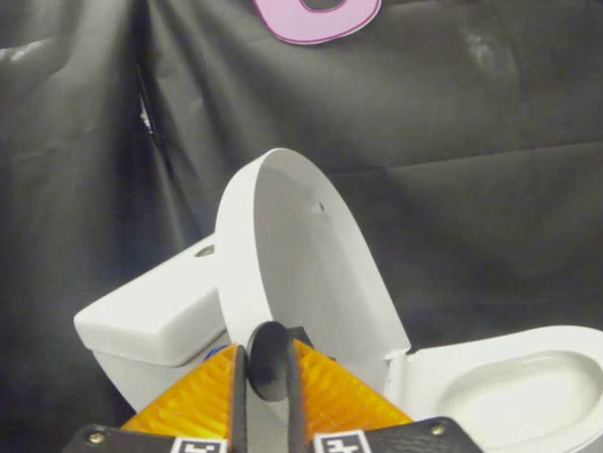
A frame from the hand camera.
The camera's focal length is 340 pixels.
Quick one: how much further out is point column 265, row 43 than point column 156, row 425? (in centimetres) About 36.4 centimeters
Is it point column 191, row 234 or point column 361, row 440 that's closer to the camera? Point column 361, row 440
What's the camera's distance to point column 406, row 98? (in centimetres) About 40.2 centimeters
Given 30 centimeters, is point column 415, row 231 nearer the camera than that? No
